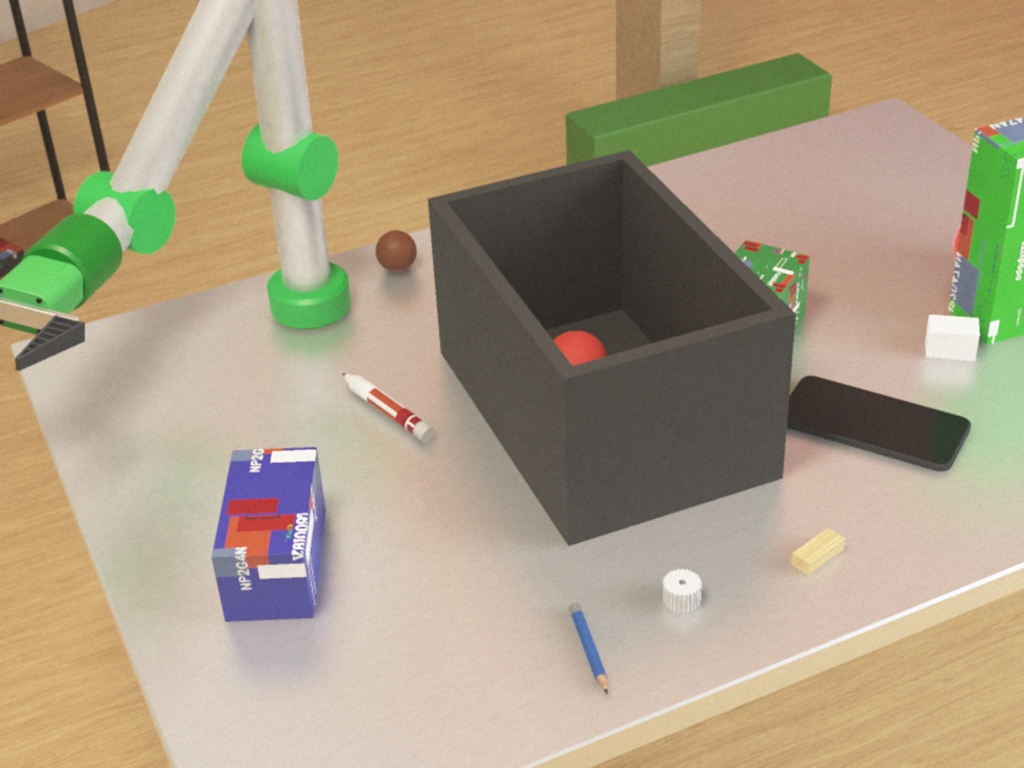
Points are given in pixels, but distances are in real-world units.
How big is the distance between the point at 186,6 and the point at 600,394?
3.03 metres

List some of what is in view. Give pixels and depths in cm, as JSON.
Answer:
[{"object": "pencil", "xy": [589, 645], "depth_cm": 119.1}, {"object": "box", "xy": [270, 535], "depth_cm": 121.2}]

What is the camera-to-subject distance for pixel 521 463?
1357mm

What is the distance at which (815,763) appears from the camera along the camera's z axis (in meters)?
1.98

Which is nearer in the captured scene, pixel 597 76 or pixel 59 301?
pixel 59 301

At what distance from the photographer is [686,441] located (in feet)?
4.19

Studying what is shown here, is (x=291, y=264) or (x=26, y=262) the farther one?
(x=291, y=264)

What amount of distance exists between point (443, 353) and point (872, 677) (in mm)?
896

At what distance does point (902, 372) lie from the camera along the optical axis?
1461 mm

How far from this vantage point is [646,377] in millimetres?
1222

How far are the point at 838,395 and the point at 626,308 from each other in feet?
0.77

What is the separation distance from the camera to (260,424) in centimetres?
143.9

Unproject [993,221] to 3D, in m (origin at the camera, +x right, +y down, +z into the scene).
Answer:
(0.435, -0.147, 1.428)

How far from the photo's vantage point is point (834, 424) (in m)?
1.39

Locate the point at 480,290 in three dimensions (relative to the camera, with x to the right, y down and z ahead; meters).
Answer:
(-0.027, -0.079, 1.335)

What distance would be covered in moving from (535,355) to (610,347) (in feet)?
0.91

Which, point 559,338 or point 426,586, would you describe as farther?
point 559,338

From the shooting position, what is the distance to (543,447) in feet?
4.21
